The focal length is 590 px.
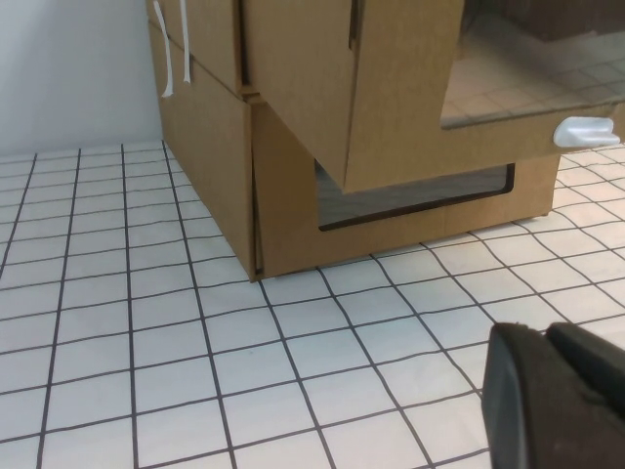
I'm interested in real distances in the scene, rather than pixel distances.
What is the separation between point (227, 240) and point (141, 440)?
214 millimetres

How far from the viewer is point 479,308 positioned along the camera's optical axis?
1.374 ft

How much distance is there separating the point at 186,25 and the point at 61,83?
0.873 feet

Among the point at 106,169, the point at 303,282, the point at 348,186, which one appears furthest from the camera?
the point at 106,169

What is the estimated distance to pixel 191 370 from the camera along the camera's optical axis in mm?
366

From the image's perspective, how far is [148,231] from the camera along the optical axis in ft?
1.734

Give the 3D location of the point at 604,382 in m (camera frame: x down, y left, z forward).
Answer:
(0.022, -0.045, 0.093)

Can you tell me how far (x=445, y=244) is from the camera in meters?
0.496

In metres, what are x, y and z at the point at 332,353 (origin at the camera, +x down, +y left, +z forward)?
(0.072, -0.011, 0.378)

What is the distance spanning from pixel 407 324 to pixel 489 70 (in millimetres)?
179

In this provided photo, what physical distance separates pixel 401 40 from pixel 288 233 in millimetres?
215

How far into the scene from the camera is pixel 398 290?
0.438 meters

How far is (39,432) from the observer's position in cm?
32.6

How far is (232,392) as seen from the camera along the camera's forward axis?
349 mm

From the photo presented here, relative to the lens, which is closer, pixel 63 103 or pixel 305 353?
pixel 305 353

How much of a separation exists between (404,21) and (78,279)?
1.097 feet

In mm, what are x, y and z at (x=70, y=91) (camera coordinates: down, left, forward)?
(-171, 279, 685)

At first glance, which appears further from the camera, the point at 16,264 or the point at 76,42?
the point at 76,42

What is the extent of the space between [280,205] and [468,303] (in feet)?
0.493

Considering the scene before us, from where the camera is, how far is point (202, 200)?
57.5 centimetres

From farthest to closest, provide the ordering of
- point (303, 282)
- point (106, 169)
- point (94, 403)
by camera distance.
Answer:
point (106, 169) → point (303, 282) → point (94, 403)

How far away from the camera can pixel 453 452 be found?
309 mm

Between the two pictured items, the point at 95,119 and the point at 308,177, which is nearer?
the point at 308,177
